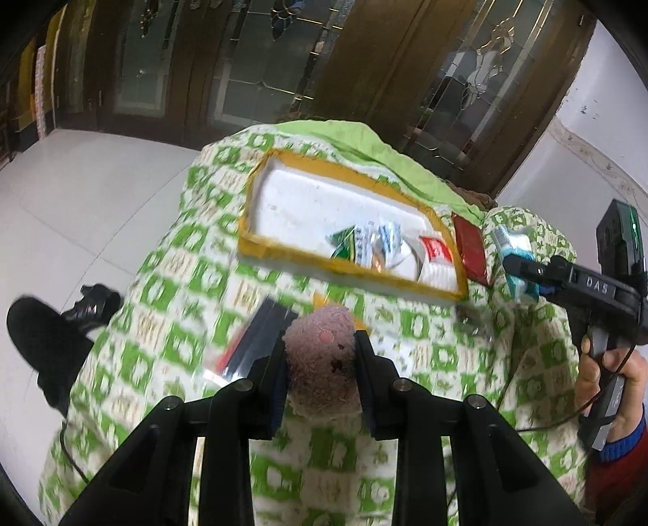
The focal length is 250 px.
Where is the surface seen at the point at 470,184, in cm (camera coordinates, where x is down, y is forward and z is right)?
(-44.5, 103.9, 74.1)

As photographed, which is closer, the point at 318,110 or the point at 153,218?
the point at 153,218

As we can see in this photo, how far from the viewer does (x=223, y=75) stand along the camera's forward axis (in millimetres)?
820

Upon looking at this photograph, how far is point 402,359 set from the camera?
0.249 m

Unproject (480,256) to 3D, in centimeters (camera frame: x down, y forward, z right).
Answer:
(-3.0, 39.8, 29.5)

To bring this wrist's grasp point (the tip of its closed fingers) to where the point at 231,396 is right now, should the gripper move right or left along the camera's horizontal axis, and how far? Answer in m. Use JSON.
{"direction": "left", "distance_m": 0.028}

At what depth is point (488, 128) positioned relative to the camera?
2.639ft

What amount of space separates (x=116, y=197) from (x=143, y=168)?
23.6 cm

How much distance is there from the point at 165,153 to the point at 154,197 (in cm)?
40.0

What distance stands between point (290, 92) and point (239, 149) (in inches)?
31.45

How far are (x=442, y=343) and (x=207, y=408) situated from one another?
292 millimetres

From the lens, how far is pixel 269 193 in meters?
0.319

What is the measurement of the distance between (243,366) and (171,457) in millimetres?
134

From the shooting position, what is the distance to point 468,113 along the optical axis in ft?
2.579

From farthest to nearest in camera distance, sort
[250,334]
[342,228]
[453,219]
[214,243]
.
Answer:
1. [453,219]
2. [342,228]
3. [214,243]
4. [250,334]

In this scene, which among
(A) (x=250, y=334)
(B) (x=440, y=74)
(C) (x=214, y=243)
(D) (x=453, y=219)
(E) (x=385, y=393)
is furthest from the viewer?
(B) (x=440, y=74)

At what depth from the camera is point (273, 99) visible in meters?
0.913

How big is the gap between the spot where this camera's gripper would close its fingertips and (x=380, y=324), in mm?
150

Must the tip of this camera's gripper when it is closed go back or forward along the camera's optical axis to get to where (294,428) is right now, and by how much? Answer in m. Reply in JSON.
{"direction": "forward", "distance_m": 0.042}

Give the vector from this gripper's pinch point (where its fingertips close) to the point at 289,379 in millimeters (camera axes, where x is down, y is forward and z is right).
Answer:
(12, -30, -14)

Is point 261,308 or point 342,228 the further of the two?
point 342,228

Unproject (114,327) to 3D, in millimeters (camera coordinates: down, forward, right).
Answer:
(57, 187, -218)

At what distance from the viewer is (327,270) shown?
0.247 meters

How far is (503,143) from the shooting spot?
2.706ft

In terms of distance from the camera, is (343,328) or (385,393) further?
(343,328)

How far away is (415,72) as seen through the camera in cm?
71.4

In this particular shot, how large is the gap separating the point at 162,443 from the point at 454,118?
48.57 inches
